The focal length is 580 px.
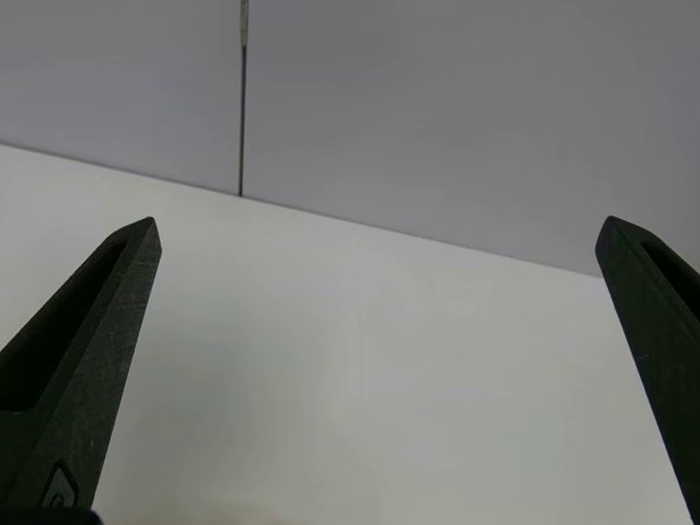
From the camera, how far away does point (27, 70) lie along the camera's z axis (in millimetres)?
433

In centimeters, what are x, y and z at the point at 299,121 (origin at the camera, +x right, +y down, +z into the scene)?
(-3.9, -10.7, 43.6)

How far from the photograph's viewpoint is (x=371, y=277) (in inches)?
19.73

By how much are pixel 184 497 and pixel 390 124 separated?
29.8 centimetres

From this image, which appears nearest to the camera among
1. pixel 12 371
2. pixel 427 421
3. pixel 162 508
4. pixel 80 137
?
pixel 12 371

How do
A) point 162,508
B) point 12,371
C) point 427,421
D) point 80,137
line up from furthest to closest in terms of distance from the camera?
point 80,137 → point 427,421 → point 162,508 → point 12,371

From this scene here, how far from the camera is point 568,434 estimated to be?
0.451 metres

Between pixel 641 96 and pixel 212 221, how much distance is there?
341 millimetres

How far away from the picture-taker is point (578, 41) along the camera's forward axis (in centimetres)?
35.0

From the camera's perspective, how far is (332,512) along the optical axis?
0.392 meters

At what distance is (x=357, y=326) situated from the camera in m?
0.473

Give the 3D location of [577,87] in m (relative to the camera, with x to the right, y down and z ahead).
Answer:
(0.146, -0.113, 0.376)

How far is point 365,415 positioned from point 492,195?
202mm

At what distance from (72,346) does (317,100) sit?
361 mm

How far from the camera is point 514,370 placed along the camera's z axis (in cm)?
47.4

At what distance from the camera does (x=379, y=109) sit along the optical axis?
0.415 metres

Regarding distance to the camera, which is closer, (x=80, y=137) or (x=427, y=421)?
(x=427, y=421)

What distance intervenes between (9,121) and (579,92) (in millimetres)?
456

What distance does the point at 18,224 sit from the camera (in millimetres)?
467

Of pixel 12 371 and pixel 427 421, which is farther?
pixel 427 421

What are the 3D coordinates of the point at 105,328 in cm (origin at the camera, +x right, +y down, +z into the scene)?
(-3.8, 1.0, 8.8)

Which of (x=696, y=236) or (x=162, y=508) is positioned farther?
(x=696, y=236)

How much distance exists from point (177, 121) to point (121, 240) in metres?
0.380
